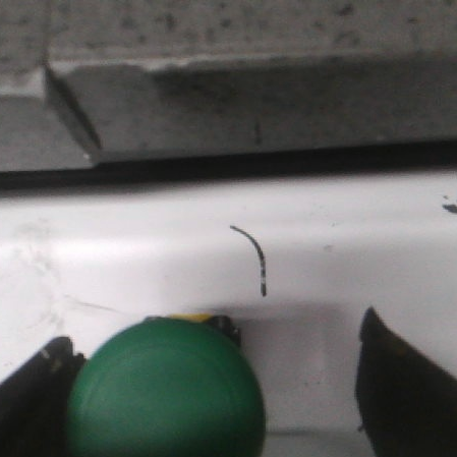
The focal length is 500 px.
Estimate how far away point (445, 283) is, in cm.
17.3
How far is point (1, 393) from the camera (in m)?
0.09
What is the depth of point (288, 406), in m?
0.17
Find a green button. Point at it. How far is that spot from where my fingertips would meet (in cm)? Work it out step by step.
Where the fingertips would meet: pixel (223, 370), depth: about 11.7 cm
Green button: pixel (167, 414), depth: about 9.3 cm
Ahead = object depth - fingertip depth = 9.3 - 11.7 = -2.4 cm
Right of the fingertips: about -1.1 cm
Down from the fingertips: about 0.2 cm
Straight-line distance = sqrt(ahead^2 + right^2 + down^2) = sqrt((-2.4)^2 + (-1.1)^2 + 0.2^2) = 2.6 cm
